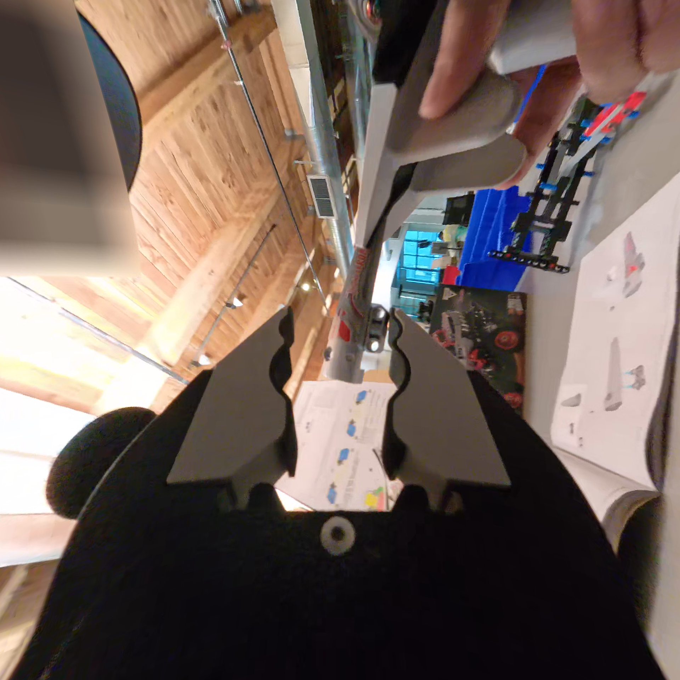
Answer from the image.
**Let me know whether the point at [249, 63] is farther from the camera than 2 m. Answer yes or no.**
yes

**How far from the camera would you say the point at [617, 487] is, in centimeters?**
17 cm

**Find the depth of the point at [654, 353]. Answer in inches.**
7 in

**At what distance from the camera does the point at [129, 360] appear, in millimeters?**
2603 mm

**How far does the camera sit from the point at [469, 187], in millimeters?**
133 mm

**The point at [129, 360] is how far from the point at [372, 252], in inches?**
124 in

